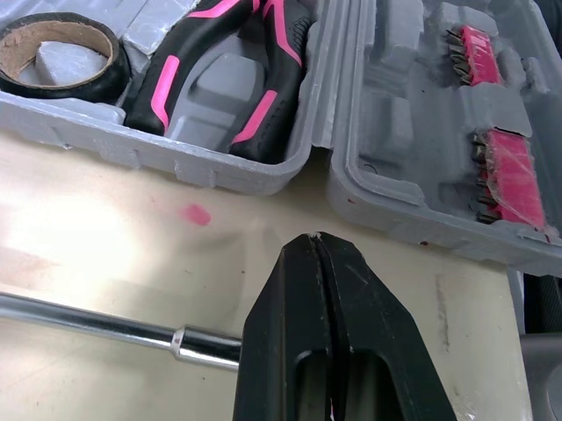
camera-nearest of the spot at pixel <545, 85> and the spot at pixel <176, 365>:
spot at pixel <176, 365>
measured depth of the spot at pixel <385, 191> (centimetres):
11.0
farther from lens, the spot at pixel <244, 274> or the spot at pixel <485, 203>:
spot at pixel <485, 203>
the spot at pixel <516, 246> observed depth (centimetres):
11.7
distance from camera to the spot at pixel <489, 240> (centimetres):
11.6
